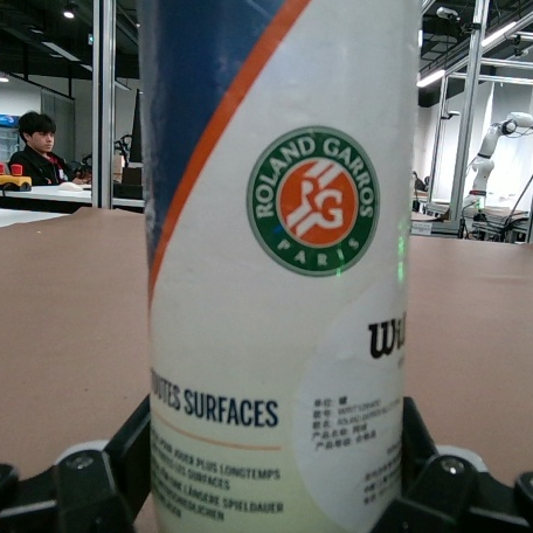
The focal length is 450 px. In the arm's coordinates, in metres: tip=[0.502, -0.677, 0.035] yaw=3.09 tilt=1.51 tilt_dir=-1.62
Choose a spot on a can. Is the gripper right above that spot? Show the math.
Can: pixel (279, 74)
Spot straight below the gripper: (273, 527)
Offset right in the image ≈ -0.003 m
Offset up in the image ≈ -0.057 m, ignoring height (the point only appears above the landing spot because of the viewpoint)
Image right, in the arm's axes = (cos(yaw), sin(yaw)) = (cos(3.09), sin(3.09)) = (-0.999, 0.052)
Image up, in the arm's axes = (-sin(yaw), cos(yaw)) = (-0.052, -0.999)
Move = offset right · image right + offset up · image up = -0.003 · (-0.999, 0.052) + (-0.057) · (-0.052, -0.999) = (0.006, 0.057) m
Goal = tip + move = (0.502, -0.677) + (0.006, 0.057) = (0.508, -0.620) m
Distance to move = √(0.006² + 0.057²) = 0.057 m
Lined up (within 0.02 m)? 0.057 ≥ 0.02, so no
